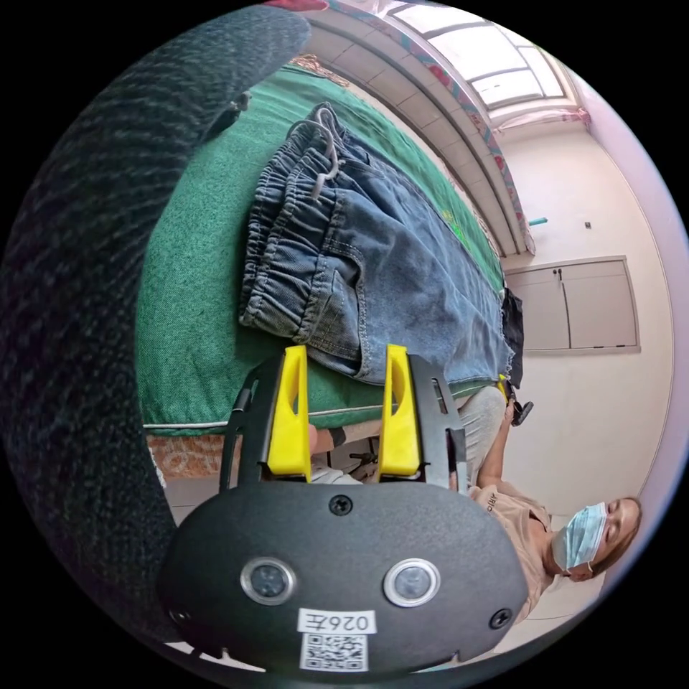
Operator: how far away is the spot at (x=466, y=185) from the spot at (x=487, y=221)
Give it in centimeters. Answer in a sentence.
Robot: The 3D distance between the spot at (x=487, y=221) and the spot at (x=466, y=185) comes to 68.4 cm.
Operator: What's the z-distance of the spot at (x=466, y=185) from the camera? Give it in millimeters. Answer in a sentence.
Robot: The spot at (x=466, y=185) appears at a camera distance of 1335 mm.
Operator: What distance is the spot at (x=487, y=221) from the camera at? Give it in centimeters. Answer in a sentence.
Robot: Along the camera's viewing axis, the spot at (x=487, y=221) is 176.4 cm out.
